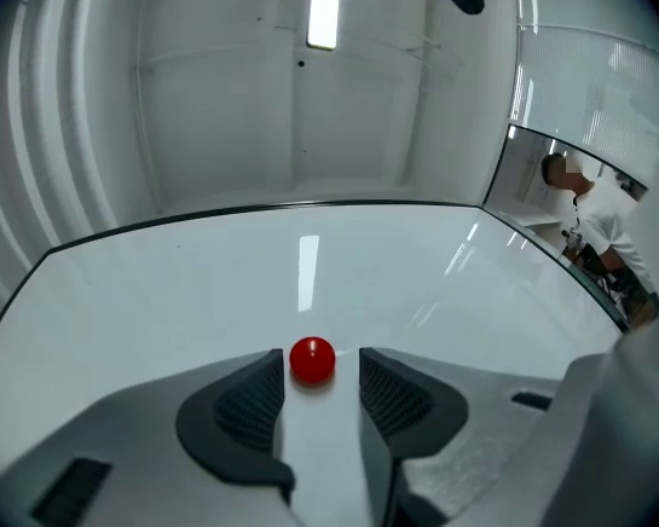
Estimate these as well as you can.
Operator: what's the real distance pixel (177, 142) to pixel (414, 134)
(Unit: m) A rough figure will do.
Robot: Around 2.77 metres.
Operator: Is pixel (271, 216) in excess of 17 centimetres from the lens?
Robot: Yes.
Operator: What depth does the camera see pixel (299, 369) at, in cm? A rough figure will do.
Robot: Around 10 centimetres.
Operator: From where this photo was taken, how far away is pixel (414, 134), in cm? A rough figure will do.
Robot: Around 206 centimetres.
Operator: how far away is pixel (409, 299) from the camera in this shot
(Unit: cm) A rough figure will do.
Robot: Around 18 centimetres.
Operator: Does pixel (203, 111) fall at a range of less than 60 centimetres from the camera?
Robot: No.
